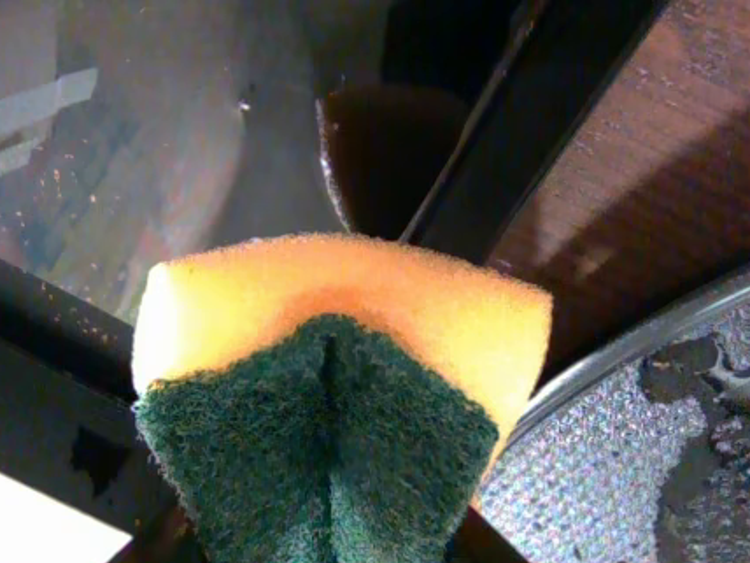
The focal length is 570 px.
how much sideways and how much vertical for the gripper to target the yellow-and-green sponge at x=332, y=404
Roughly is fine.
Approximately 0.00 meters right and 0.03 meters up.
